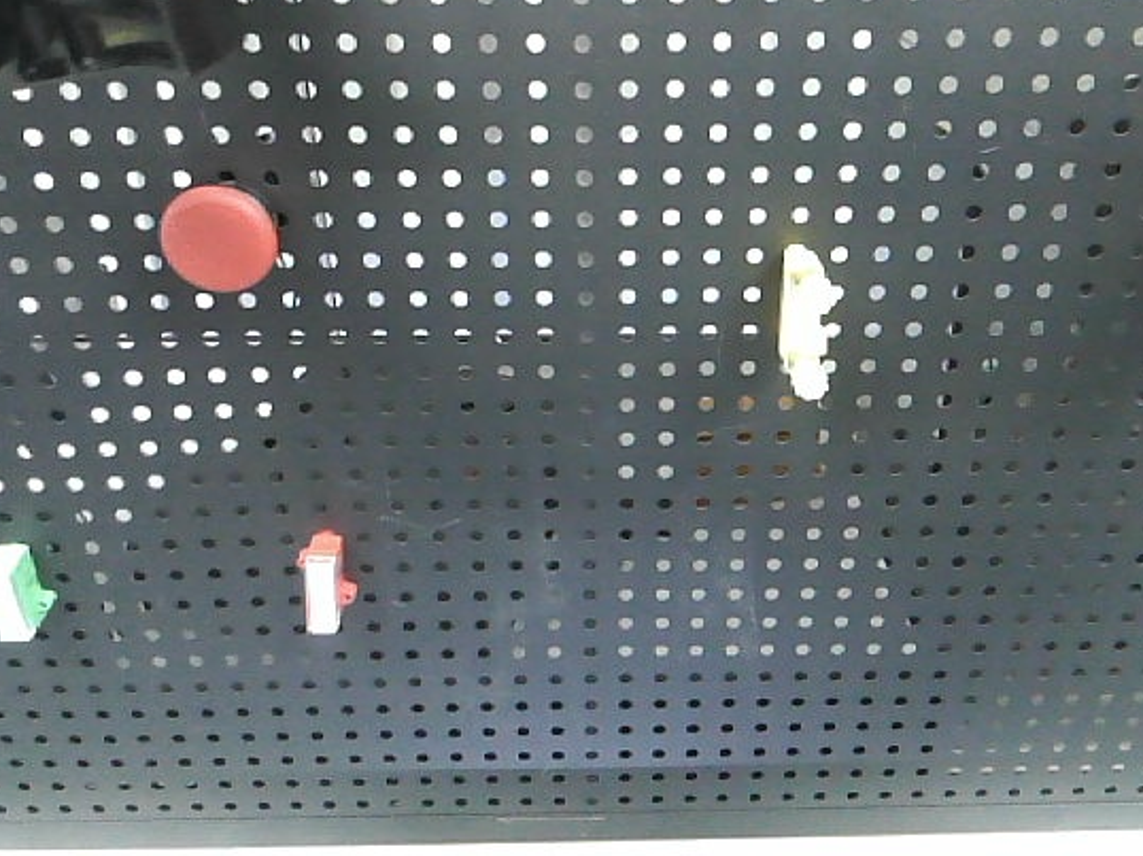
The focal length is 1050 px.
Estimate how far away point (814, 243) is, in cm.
38.5
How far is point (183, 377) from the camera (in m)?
0.41
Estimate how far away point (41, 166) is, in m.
0.37
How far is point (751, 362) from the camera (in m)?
0.41
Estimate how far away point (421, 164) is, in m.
0.37
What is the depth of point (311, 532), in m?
0.44
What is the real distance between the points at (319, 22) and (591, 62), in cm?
9.2
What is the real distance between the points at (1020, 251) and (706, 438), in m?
0.14
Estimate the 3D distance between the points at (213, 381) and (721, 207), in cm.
20.8
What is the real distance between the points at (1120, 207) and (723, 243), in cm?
14.7
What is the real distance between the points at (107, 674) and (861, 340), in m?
0.36
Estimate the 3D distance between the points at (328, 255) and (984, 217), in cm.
24.3
